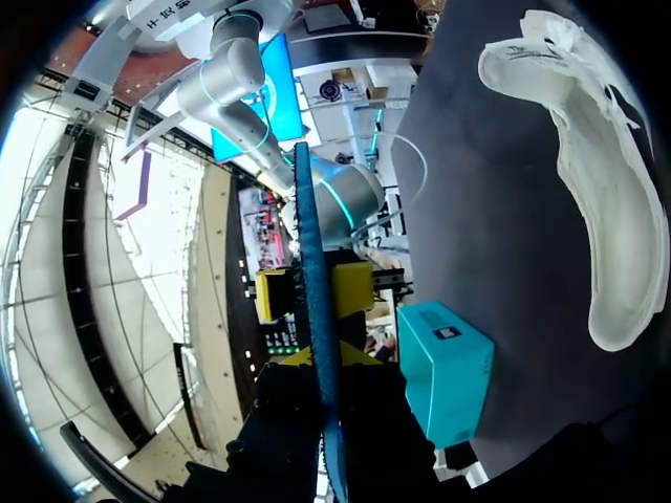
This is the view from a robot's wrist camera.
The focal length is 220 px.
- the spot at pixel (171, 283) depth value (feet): 14
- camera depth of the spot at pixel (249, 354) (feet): 19
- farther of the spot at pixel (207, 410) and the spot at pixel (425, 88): spot at pixel (207, 410)
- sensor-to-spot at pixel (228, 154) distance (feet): 4
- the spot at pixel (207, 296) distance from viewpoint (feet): 17
